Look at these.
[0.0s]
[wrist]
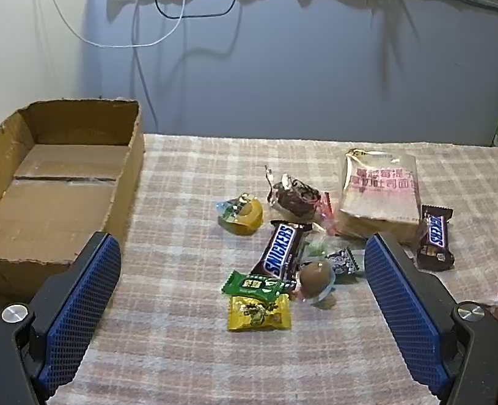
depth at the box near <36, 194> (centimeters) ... 37.0
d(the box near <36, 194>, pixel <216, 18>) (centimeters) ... 58.7
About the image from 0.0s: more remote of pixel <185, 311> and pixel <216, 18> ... pixel <216, 18>
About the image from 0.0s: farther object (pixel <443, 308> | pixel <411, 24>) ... pixel <411, 24>
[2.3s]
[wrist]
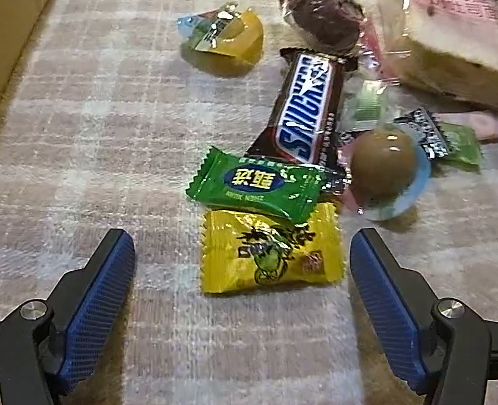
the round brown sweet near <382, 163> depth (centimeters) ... 13.4
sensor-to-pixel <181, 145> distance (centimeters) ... 15.3
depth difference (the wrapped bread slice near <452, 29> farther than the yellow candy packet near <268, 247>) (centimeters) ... 5.2
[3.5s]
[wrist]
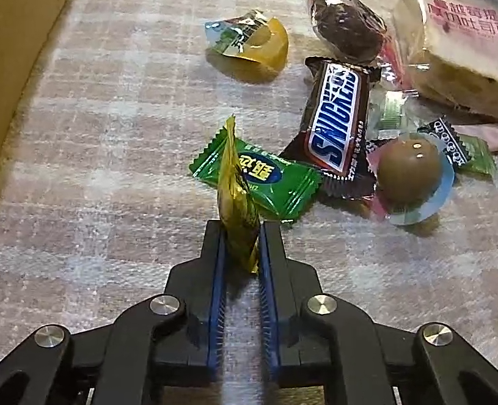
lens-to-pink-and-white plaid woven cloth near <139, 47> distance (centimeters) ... 18.2
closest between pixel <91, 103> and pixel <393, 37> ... pixel <91, 103>
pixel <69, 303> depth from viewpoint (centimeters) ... 11.0
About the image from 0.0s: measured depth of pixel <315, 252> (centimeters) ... 33.3
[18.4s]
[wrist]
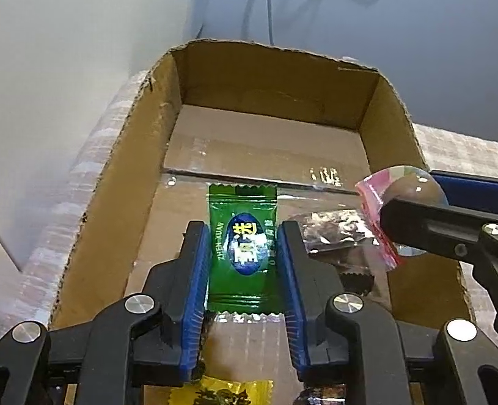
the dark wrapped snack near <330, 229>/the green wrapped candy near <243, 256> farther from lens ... dark wrapped snack
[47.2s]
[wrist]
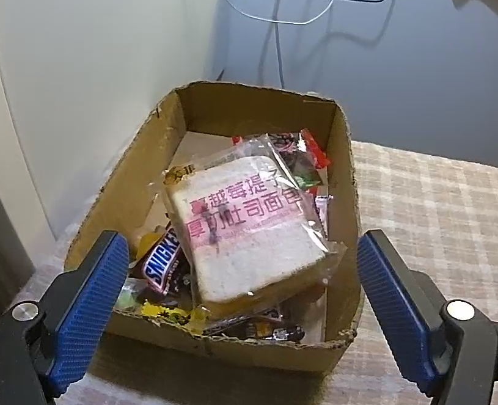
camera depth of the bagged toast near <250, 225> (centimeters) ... 23.3
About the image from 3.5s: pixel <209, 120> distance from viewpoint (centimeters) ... 16.2
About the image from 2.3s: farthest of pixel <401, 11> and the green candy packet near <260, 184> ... pixel <401, 11>
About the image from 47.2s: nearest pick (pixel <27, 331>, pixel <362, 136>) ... pixel <27, 331>
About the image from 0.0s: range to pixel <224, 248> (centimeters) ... 34.5
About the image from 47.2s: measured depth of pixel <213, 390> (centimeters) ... 21.4
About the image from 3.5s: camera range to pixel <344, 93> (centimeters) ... 15.6
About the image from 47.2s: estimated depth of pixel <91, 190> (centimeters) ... 35.2
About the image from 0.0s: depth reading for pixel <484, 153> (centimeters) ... 49.2
